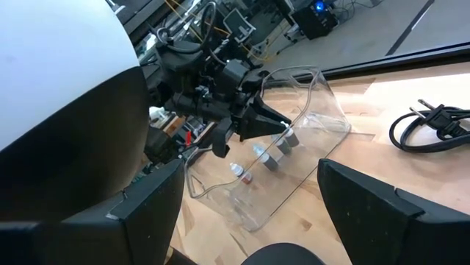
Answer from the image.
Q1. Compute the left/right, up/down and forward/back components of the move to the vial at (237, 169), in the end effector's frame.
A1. Left 0.5 cm, then down 16.7 cm, then forward 29.6 cm.

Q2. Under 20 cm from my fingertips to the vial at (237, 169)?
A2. Nope.

